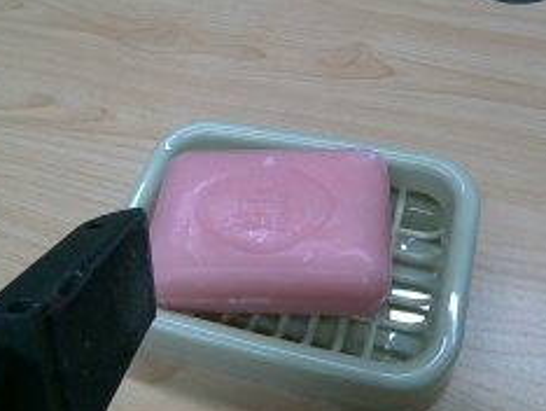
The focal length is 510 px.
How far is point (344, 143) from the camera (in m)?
0.187
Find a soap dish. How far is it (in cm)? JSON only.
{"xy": [365, 363], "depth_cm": 14.7}
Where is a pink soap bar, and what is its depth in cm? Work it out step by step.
Location: (269, 223)
Opposite edges: (269, 150), (269, 311)
Size in pixels = 311 - 150 = 161 px
True size ≈ 5.3 cm
Distance = focal length * true size / size in pixels = 510 * 5.3 / 161 = 16.8 cm
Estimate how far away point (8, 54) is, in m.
0.284
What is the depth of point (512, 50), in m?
0.248
